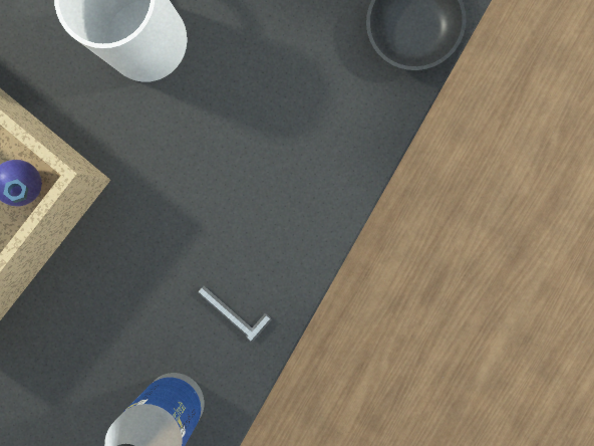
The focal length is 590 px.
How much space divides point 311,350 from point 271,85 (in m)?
0.74

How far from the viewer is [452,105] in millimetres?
1136

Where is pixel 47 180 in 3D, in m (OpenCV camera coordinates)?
(-0.221, -0.038, 0.511)

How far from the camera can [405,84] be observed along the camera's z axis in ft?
1.66

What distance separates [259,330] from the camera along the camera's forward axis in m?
0.50

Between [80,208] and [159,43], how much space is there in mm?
156

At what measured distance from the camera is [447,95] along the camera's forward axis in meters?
1.14

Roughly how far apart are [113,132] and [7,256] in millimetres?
142

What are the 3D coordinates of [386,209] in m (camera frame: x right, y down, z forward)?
(0.172, -0.026, 1.141)

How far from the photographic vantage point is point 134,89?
20.13 inches

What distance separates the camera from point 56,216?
462mm

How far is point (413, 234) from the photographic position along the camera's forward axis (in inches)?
44.88

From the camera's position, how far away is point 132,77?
499 mm

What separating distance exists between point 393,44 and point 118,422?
14.46 inches

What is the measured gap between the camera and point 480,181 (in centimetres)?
113.5

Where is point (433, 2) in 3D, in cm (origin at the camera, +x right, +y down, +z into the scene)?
(11.3, -18.3, 49.7)
